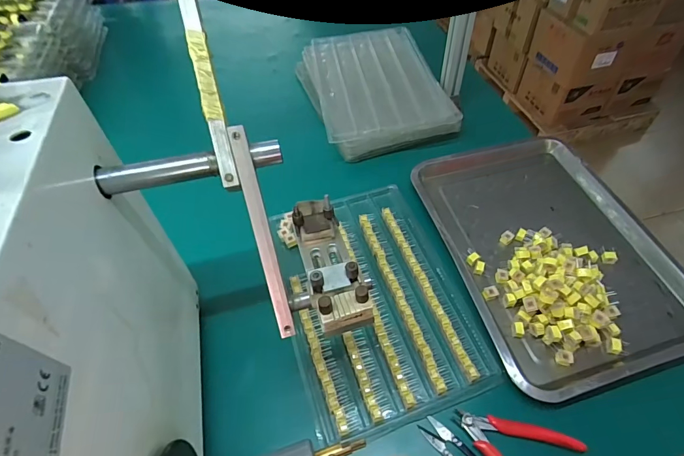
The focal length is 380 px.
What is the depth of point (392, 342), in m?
0.476
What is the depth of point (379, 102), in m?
0.682
